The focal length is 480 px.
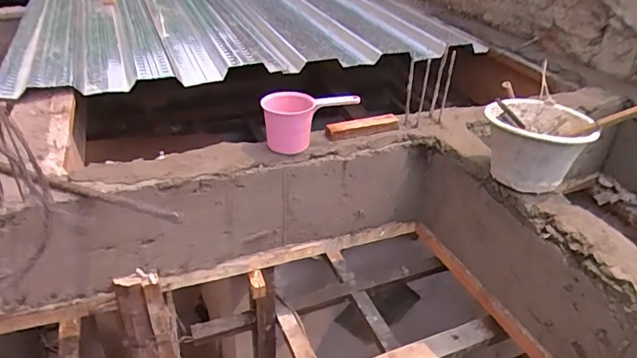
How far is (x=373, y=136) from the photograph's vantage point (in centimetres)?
138.7

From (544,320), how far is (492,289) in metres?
0.199

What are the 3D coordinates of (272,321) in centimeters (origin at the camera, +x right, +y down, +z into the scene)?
(-15.4, 47.4, 160.7)

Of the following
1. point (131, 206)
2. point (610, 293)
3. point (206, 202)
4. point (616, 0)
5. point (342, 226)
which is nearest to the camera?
point (610, 293)

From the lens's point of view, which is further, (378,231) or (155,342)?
(378,231)

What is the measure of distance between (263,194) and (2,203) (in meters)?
0.610

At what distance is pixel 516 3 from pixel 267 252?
61.00 inches

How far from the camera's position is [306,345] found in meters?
1.513

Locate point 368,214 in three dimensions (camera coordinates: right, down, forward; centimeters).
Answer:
(15.1, 10.6, 146.1)

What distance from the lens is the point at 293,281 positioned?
201.3 cm

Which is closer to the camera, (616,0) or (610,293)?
(610,293)

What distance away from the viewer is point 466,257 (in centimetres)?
145.3

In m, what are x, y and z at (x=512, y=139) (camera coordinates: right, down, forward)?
(0.438, -0.089, 1.089)

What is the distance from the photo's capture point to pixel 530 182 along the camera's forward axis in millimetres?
1120

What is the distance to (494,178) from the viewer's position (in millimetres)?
1186

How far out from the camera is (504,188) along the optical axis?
117.3 centimetres

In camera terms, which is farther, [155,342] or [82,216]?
[155,342]

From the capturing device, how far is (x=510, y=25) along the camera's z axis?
6.876 ft

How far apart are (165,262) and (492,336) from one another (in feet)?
3.003

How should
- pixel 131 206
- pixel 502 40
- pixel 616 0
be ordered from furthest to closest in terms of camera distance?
1. pixel 502 40
2. pixel 616 0
3. pixel 131 206

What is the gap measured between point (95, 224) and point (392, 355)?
0.822m

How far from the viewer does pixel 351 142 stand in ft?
4.519

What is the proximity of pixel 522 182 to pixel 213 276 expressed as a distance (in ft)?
2.803
